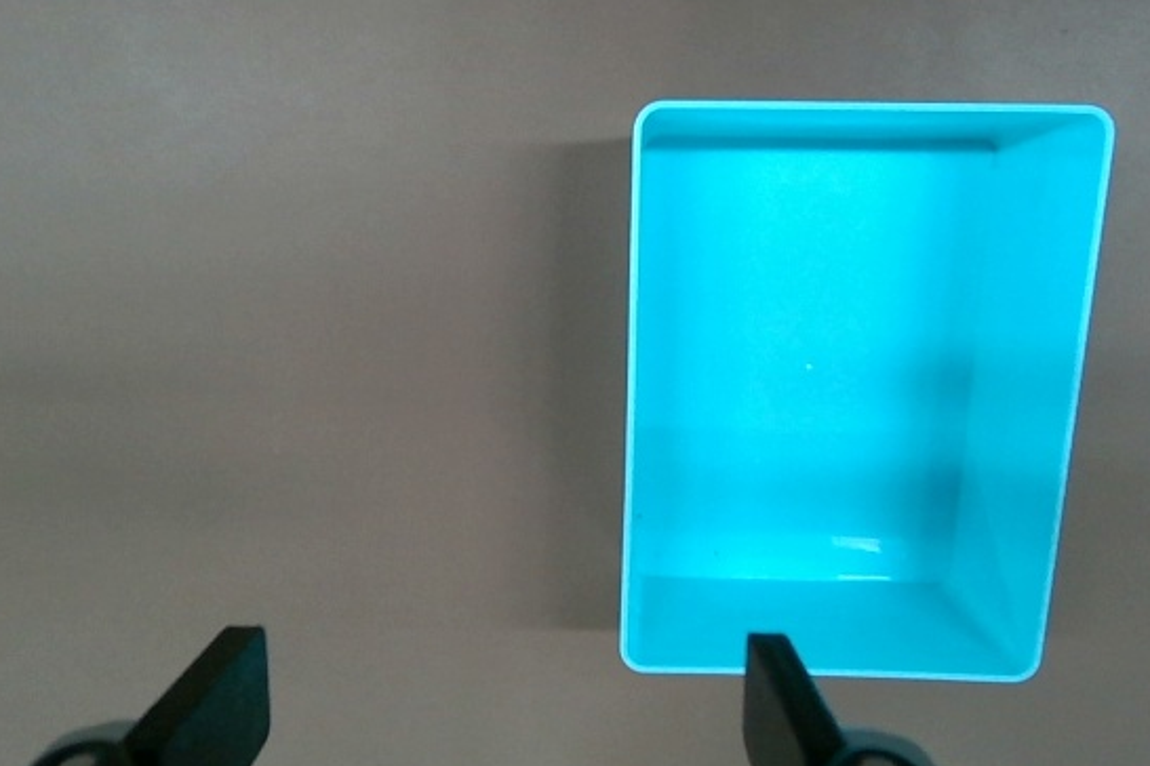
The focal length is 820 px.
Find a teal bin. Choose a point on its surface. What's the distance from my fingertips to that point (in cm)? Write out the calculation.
Where the fingertips would meet: at (514, 646), depth ≈ 16.4 cm
Teal bin: at (864, 278), depth ≈ 48.3 cm
Forward = object depth − fingertip depth = 48.3 − 16.4 = 31.9 cm
Right of the fingertips ≈ 18.7 cm
Down from the fingertips ≈ -10.2 cm
Total distance = √(forward² + right² + down²) = √(31.9² + 18.7² + (-10.2)²) = 38.4 cm
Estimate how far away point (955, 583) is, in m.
0.506
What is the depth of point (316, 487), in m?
0.522
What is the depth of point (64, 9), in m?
0.469
